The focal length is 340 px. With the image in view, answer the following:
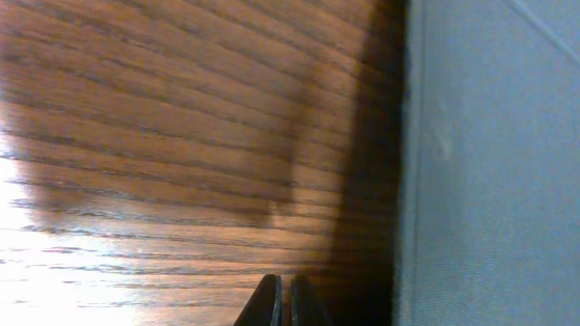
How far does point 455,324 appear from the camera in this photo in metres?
0.147

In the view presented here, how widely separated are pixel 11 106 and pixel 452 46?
129mm

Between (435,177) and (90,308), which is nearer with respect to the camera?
(90,308)

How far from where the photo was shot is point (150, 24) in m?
0.074

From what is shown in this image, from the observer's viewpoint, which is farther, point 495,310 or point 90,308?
point 495,310

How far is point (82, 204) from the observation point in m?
0.080

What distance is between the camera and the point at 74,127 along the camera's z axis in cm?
7.4

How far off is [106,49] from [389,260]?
137 millimetres

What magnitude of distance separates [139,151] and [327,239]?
0.076 meters

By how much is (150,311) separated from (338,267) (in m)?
0.073

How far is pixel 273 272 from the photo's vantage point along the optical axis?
12.1 centimetres

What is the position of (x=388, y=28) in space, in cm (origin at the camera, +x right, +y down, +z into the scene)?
(3.0, -4.2, 10.6)

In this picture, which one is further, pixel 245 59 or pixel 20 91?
pixel 245 59

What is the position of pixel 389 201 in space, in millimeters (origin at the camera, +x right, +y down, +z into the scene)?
(40, 16, 138)

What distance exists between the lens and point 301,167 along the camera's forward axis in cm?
10.9

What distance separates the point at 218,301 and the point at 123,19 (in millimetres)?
89

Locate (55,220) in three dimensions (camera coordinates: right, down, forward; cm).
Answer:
(-5.6, 1.4, 7.9)

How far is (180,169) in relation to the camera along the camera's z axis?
0.089 metres

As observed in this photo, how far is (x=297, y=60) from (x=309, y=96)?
0.011 m

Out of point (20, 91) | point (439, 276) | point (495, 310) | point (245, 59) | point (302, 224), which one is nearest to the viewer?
point (20, 91)

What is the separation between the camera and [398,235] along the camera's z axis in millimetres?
147

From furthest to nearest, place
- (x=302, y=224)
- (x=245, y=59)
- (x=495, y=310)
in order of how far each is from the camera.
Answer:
(x=495, y=310)
(x=302, y=224)
(x=245, y=59)

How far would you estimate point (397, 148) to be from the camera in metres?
0.128
